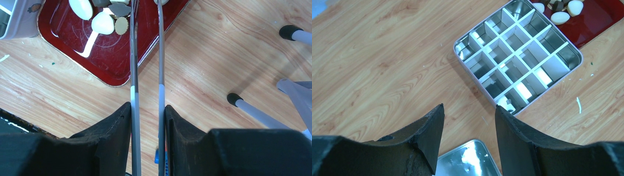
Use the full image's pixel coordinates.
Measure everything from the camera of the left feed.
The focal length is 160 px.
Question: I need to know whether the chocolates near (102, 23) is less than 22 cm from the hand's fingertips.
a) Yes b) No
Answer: a) Yes

